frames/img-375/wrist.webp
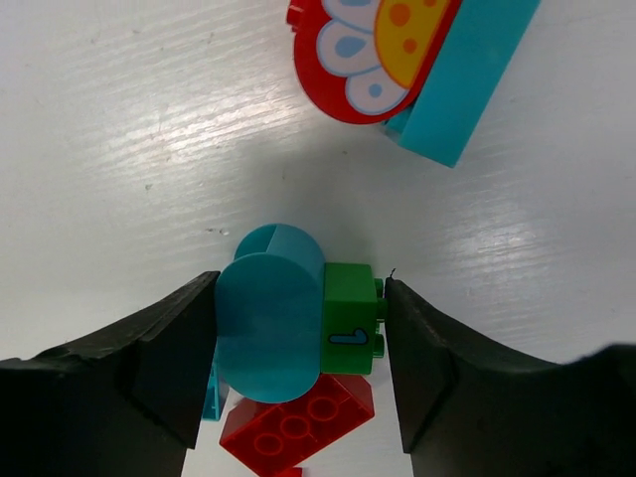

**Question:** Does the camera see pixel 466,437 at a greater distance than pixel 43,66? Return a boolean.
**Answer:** false

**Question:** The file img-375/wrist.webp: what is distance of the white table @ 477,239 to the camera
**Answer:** 15.9 centimeters

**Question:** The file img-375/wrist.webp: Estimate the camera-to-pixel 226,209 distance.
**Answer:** 15.7 centimeters

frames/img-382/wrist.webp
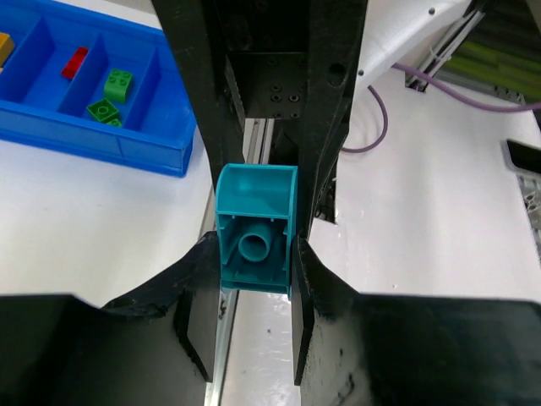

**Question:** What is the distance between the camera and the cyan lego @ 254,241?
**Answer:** 13.8 centimeters

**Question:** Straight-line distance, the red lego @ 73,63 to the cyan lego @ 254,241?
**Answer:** 51.4 centimeters

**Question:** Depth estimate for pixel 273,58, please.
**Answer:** 15.5 centimeters

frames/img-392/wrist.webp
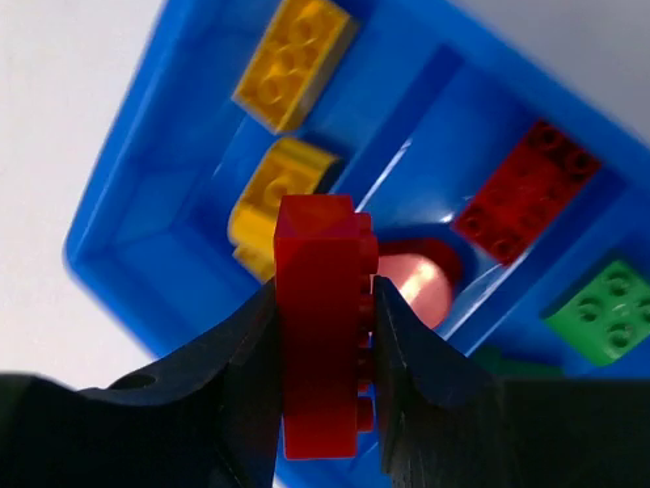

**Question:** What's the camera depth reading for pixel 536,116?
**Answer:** 21.9 centimeters

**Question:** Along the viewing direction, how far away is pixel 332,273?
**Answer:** 11.6 centimeters

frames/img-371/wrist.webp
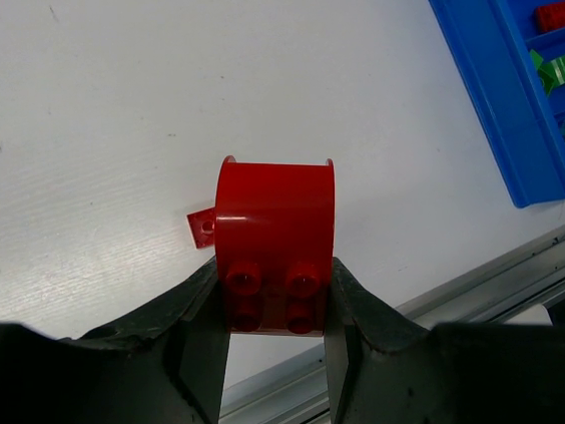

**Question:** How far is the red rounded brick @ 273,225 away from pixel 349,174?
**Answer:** 31.2 centimeters

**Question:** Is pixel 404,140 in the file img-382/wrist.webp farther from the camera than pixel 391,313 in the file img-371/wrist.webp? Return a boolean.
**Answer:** true

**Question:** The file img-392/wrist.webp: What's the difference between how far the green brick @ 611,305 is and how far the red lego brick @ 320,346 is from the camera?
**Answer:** 8.4 centimeters

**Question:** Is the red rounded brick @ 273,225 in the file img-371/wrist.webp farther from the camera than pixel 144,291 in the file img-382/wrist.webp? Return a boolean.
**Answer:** true

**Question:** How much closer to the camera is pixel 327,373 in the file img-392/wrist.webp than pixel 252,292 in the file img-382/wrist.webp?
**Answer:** 30.6 centimeters

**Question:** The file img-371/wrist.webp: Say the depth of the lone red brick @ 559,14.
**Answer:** 45.9 centimeters

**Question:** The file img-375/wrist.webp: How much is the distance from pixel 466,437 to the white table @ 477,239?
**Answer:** 10.6 centimeters

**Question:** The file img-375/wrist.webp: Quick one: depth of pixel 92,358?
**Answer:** 6.9 centimeters

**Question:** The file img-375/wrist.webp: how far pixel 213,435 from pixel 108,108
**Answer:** 16.1 centimeters

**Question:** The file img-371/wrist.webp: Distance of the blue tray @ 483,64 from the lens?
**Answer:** 41.5 centimeters

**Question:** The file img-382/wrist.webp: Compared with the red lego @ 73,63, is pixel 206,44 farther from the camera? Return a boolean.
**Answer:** false

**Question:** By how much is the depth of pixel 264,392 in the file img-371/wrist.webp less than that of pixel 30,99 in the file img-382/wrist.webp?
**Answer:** 10.7 centimeters

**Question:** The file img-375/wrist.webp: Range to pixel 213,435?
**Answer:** 19.9 centimeters

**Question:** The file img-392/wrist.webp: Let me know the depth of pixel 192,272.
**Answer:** 29.0 centimeters

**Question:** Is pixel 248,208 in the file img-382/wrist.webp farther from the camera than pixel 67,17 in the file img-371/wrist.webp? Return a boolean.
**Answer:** false

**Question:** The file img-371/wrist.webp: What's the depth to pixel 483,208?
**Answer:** 43.5 centimeters

